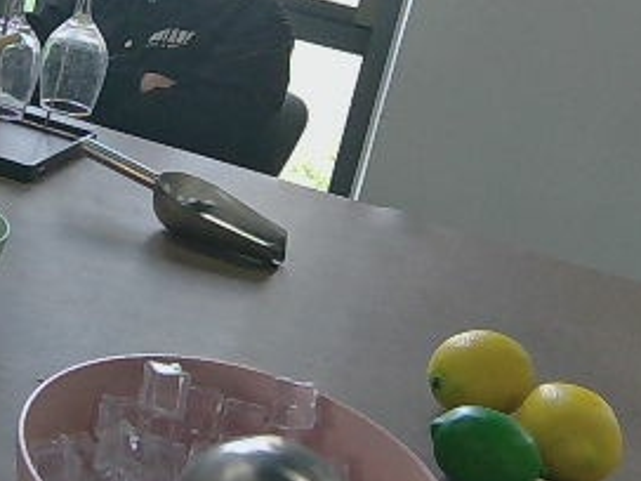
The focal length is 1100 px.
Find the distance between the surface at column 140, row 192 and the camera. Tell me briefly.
It's about 119.4 centimetres away.

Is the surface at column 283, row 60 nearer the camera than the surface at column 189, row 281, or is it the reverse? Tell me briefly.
The surface at column 189, row 281.

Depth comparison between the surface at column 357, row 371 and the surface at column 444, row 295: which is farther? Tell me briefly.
The surface at column 444, row 295 is the farther one.

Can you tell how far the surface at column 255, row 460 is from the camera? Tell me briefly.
Approximately 15.3 centimetres.

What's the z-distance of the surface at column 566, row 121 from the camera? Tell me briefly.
Roughly 239.1 centimetres from the viewpoint.

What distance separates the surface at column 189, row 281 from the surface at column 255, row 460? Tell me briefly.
Best guess: 83.1 centimetres.

